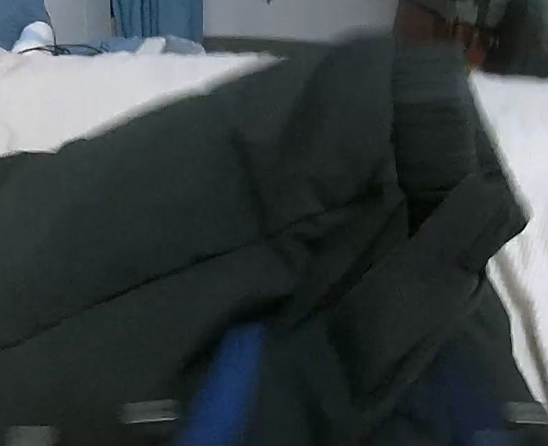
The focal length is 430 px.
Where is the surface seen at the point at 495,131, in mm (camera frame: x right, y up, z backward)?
(318, 134, -556)

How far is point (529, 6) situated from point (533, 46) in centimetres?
17.0

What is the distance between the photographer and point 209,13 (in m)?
1.922

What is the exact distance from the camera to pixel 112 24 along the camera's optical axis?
1.753 metres

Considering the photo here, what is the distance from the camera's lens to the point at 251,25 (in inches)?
78.71

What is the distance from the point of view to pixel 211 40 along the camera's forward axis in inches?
78.35

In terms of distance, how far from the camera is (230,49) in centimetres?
199.1

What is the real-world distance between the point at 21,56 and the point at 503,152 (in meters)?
0.827

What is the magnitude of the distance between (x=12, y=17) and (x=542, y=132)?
3.844 feet

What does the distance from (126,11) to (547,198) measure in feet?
6.170

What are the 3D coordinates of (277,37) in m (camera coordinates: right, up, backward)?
(-0.005, 0.940, -2.063)

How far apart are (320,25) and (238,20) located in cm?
41.8

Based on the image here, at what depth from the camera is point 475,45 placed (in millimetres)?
1528

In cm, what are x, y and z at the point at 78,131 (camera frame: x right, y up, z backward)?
(-25.3, 11.3, -50.3)

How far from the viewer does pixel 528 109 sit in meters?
0.629

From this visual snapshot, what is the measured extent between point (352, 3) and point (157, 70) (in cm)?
167.1

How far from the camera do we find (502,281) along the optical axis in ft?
1.175

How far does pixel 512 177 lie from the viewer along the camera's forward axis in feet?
1.545
